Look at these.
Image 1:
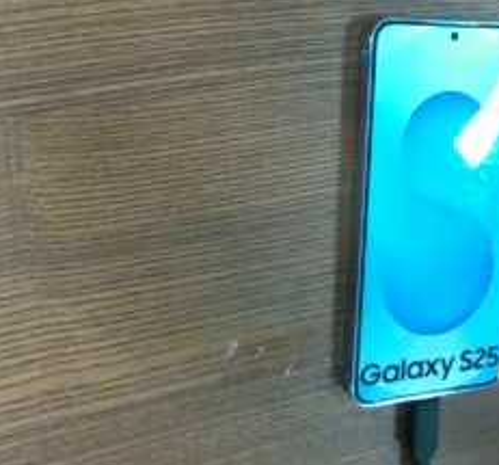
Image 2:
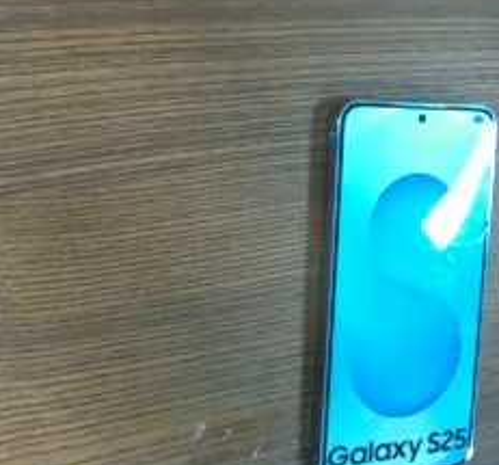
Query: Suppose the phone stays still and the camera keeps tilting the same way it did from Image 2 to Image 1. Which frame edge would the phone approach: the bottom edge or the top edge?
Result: The top edge
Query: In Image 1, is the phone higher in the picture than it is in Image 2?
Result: Yes
